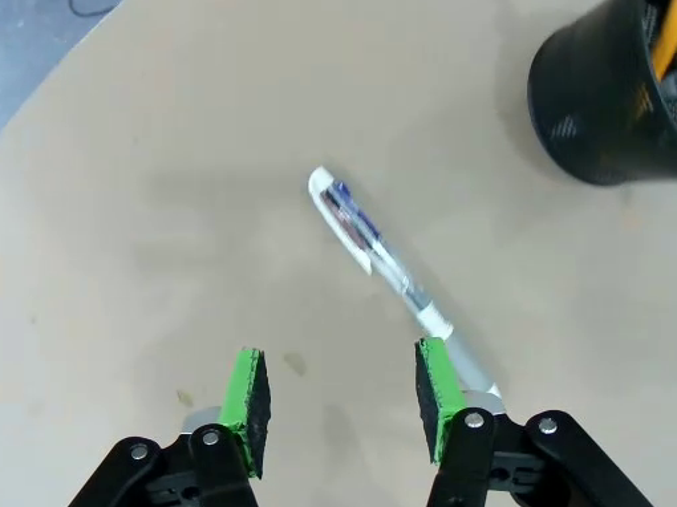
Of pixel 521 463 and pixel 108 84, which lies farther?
pixel 108 84

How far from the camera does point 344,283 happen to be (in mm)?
216

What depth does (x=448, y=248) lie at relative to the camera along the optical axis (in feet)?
0.703

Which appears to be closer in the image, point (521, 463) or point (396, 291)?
point (521, 463)

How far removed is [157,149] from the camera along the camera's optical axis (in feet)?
0.680

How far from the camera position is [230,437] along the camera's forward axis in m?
0.103

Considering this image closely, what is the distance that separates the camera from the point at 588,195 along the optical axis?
0.212 meters

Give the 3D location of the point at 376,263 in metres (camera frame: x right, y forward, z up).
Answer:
(0.016, 0.208, -0.004)

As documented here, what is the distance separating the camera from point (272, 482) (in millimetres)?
229

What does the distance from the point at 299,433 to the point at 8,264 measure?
0.176 metres

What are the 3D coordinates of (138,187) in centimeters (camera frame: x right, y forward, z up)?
(-9.3, 20.9, 3.0)

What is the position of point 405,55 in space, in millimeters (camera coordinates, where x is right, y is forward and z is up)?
(31, 203, 89)

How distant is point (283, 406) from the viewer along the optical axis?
0.732 feet

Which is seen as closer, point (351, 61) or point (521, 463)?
point (521, 463)

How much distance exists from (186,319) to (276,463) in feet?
0.284

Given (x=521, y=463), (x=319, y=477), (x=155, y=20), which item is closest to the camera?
(x=521, y=463)

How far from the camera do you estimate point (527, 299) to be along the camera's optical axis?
0.218 meters

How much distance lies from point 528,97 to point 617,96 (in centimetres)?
6.9

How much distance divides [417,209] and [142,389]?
160mm

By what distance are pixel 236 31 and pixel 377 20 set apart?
0.065 meters

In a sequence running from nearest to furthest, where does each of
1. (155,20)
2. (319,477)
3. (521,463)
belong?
(521,463) → (155,20) → (319,477)

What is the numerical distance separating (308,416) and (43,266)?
0.505 feet

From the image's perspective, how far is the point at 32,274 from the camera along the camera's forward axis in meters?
0.214
